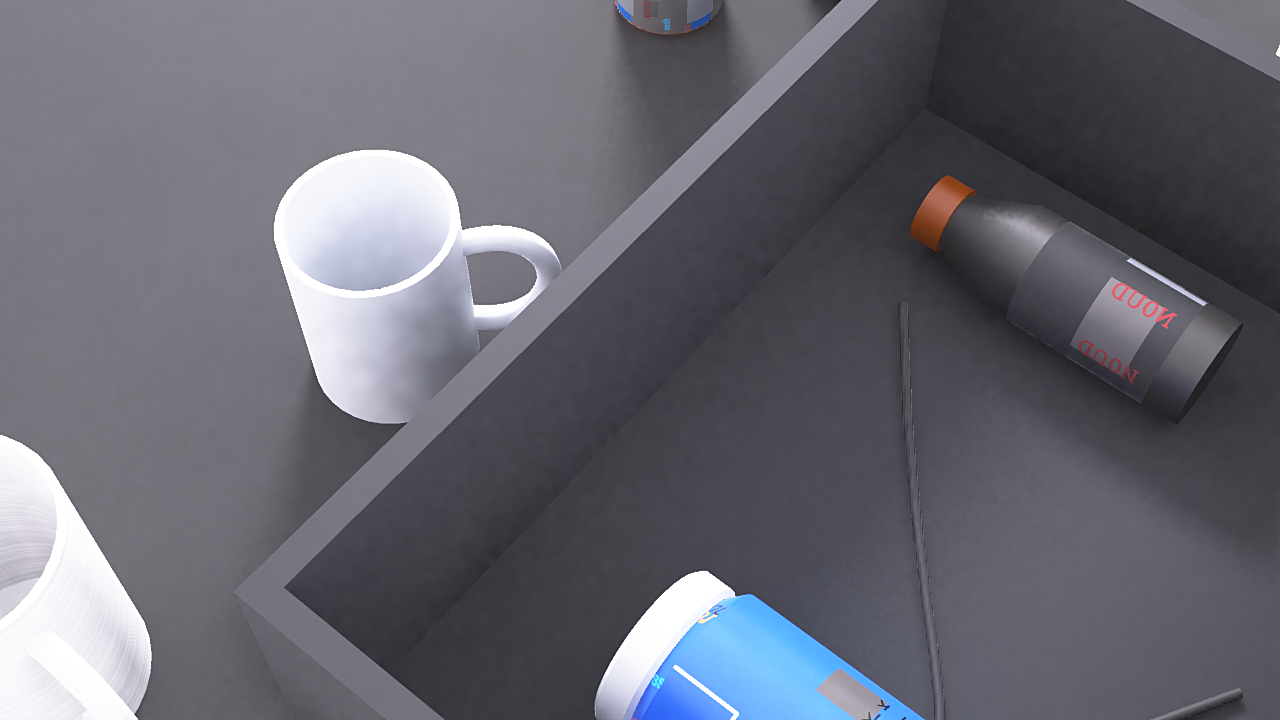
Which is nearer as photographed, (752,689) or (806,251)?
(752,689)

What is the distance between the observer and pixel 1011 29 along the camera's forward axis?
71.2 cm

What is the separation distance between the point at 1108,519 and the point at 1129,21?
19.4 centimetres

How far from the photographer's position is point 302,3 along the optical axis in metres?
0.829

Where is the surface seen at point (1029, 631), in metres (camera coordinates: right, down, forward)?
(0.147, 0.102, 0.646)

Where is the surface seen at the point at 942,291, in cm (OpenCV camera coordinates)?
(12.9, -2.9, 73.0)

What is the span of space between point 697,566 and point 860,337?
0.126 metres

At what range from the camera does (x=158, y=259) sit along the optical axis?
748mm

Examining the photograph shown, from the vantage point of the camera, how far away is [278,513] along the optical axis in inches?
26.80

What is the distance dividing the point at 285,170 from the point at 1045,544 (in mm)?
370

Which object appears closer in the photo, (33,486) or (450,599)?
(33,486)

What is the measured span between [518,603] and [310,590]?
4.88 inches

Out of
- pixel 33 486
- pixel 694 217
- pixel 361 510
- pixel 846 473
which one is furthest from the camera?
pixel 846 473

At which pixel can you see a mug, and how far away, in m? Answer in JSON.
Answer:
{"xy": [382, 245], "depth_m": 0.710}

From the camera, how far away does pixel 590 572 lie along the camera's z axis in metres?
0.660

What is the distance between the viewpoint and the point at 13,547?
2.096ft

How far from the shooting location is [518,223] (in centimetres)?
75.7

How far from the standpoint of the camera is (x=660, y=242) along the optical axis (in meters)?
0.620
